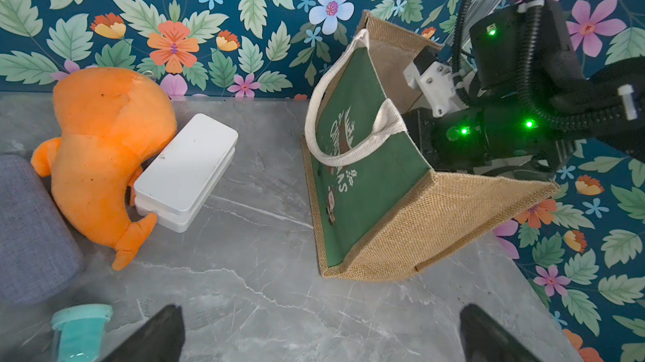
Do you know how far the fingertips are from the grey bolster @ (14, 227) (cm)? Answer in JSON.
Answer: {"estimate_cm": 33.1}
How far left or right of the fingertips is the white box @ (187, 171) (cm)? Answer in JSON. Count right as positive.
Answer: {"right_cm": -16.9}
Give me the range from the camera to the white box @ (187, 171). Give it in cm. Answer in JSON.
Answer: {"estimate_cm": 34.5}
